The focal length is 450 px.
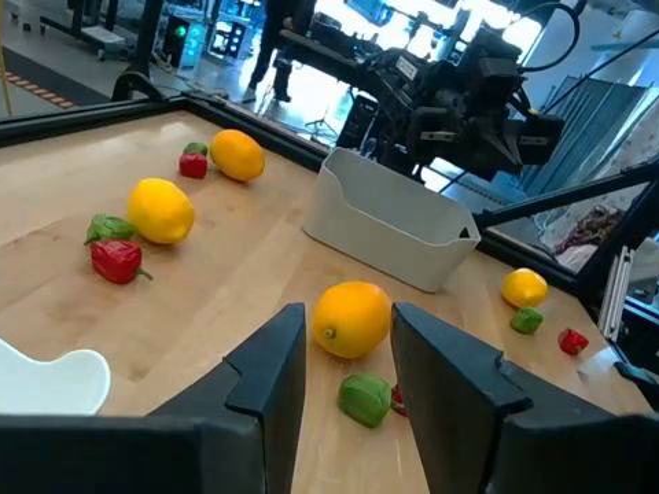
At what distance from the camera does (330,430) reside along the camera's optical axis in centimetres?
28.1

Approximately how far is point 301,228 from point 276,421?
1.502 feet

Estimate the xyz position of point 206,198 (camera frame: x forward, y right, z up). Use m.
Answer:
(0.486, -0.136, 0.054)

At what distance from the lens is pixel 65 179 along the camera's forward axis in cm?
39.8

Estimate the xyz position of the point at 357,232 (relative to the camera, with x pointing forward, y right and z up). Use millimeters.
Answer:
(495, 30, 16)

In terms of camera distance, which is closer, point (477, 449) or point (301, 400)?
point (477, 449)

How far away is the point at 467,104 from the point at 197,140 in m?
0.367

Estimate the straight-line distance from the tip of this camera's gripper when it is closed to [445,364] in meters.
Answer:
0.038

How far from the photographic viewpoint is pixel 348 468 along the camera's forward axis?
26.1cm

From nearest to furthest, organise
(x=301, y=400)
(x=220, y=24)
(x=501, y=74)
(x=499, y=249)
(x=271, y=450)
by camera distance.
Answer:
(x=271, y=450)
(x=301, y=400)
(x=501, y=74)
(x=499, y=249)
(x=220, y=24)

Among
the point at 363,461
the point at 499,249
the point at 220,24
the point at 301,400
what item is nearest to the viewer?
the point at 301,400

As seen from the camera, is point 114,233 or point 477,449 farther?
point 114,233

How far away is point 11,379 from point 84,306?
0.123 m

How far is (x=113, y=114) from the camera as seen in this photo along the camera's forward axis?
55.6 centimetres

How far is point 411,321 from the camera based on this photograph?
0.306ft

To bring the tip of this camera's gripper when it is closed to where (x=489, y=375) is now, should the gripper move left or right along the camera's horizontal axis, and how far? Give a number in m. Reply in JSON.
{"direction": "right", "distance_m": 0.020}

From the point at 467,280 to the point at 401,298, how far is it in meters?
0.161

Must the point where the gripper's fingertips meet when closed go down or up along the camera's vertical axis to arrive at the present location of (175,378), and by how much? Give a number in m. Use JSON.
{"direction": "down", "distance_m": 0.059}

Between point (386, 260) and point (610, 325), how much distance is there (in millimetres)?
377

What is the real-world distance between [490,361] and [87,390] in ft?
0.465

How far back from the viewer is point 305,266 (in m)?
0.448

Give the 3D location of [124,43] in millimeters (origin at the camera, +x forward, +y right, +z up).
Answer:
(4057, -1921, 1908)

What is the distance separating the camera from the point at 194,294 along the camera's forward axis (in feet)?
1.108

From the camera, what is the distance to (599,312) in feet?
2.276

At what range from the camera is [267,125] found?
0.766 meters

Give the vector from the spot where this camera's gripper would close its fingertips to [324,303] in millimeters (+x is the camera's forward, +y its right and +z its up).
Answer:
(222, -8, -22)

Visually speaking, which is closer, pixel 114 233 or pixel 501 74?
pixel 114 233
